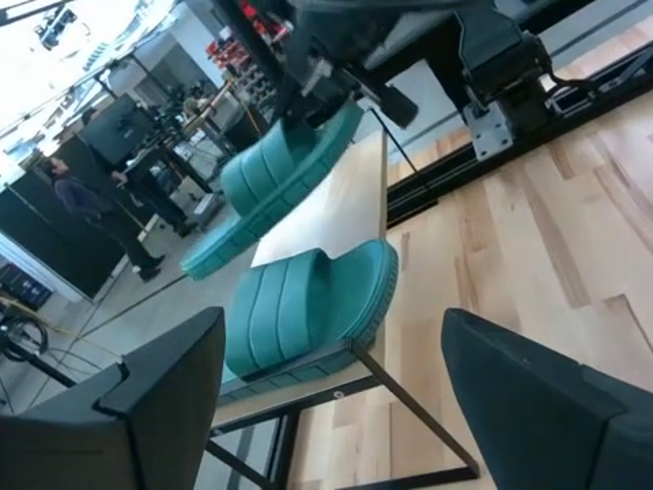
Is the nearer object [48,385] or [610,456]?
[610,456]

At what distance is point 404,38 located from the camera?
853 millimetres

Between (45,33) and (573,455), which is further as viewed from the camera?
(45,33)

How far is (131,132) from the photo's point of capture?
4124mm

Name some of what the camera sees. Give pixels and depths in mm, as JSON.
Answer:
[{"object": "person", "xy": [79, 204], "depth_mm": 4045}]

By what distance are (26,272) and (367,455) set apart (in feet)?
17.312

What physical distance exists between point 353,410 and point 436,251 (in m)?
0.233

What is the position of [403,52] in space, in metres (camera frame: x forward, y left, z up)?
(0.855, -0.145, 0.368)

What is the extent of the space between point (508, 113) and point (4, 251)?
523.9 cm

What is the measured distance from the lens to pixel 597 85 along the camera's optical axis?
0.578m

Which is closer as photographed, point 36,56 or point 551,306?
point 551,306

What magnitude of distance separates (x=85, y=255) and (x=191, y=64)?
242.7 cm

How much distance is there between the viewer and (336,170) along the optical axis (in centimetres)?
60.1

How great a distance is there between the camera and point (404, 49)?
0.852m

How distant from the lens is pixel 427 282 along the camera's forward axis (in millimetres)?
563

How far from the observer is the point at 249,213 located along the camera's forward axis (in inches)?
15.38

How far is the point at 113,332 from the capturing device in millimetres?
4102

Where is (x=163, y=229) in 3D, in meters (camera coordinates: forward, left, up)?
(4.657, 1.765, 0.169)
